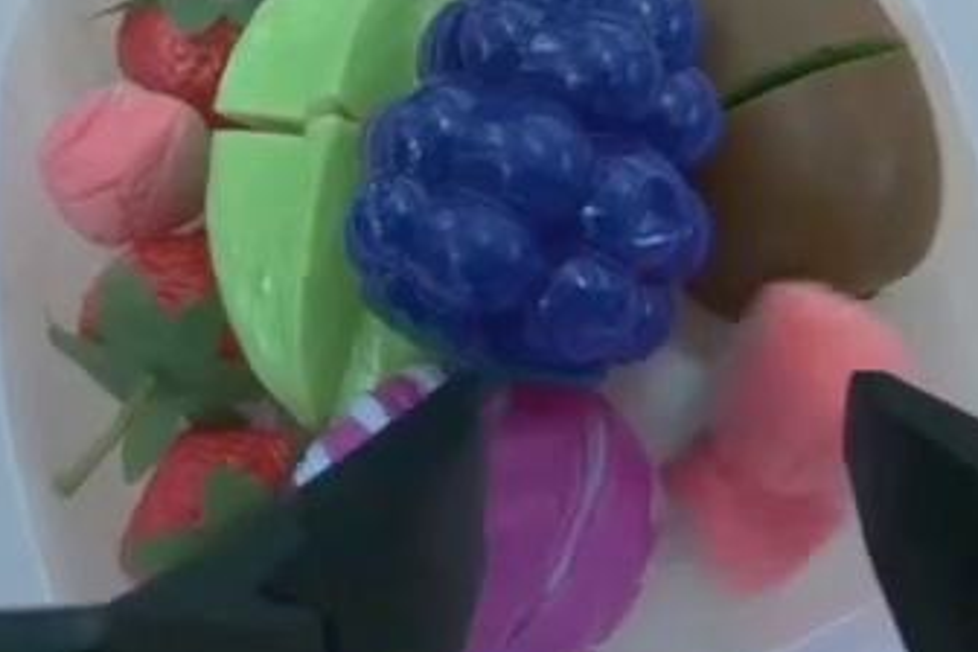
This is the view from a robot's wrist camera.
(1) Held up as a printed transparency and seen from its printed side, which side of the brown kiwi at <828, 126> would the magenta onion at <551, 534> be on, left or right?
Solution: left
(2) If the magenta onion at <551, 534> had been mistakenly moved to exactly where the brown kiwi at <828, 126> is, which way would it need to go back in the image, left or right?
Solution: left
